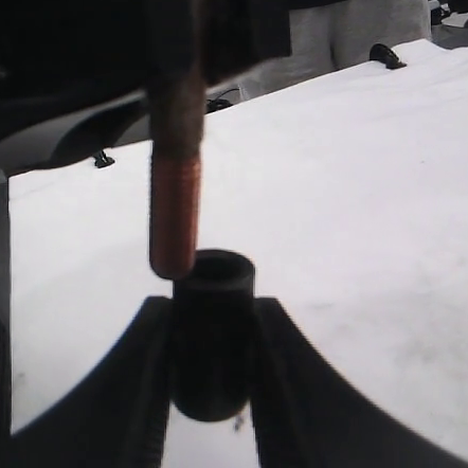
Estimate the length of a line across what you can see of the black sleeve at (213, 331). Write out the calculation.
Real size ≈ 3.6 cm
Opposite edges: (213, 249), (213, 421)
Size in the image = 421 − 249 = 172 px
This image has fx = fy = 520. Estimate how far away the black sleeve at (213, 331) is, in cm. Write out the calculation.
Distance from the camera = focal length × real size ÷ size in the image = 520 × 3.6 ÷ 172 = 10.9 cm
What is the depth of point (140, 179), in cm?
56.9
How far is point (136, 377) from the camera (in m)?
0.081
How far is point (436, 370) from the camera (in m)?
0.288
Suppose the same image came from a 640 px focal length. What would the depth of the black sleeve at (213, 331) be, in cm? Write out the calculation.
Distance from the camera = focal length × real size ÷ size in the image = 640 × 3.6 ÷ 172 = 13.4 cm
